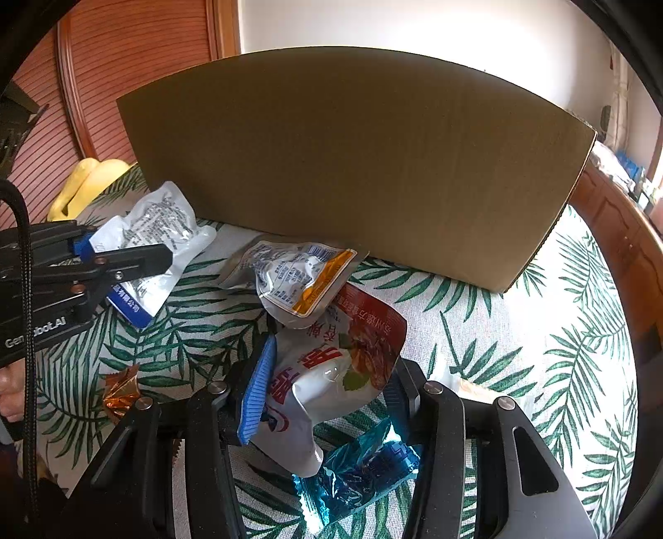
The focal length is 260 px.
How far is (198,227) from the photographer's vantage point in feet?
0.516

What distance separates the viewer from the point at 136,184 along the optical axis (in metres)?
0.257

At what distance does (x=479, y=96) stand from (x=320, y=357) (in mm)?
125

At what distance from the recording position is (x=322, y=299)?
12.1cm

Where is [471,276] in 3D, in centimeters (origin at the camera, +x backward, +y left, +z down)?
(-14.2, -9.3, 0.1)

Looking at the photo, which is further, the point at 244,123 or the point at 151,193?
the point at 151,193

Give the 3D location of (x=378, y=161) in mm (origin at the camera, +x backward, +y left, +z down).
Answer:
(-109, -25, -53)

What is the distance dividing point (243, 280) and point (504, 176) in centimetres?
14.4

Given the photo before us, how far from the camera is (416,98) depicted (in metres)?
0.079

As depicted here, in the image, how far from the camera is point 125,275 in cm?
10.3

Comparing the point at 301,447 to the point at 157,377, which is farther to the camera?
the point at 157,377

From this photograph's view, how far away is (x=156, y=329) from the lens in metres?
0.130

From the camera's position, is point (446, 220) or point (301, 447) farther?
point (446, 220)

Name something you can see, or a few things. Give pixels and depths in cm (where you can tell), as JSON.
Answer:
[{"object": "leaf-print cloth", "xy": [539, 365]}, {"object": "box", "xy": [356, 166], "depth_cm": 11.5}, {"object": "orange strip", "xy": [325, 282], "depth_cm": 12.7}, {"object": "blue foil wrapper", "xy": [365, 469]}, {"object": "small orange foil candy", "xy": [120, 392], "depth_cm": 8.3}]

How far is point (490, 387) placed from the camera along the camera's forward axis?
0.350 ft

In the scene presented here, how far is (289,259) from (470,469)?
14.6cm

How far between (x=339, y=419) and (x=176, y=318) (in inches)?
4.34

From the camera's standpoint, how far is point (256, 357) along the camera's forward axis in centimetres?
9.5
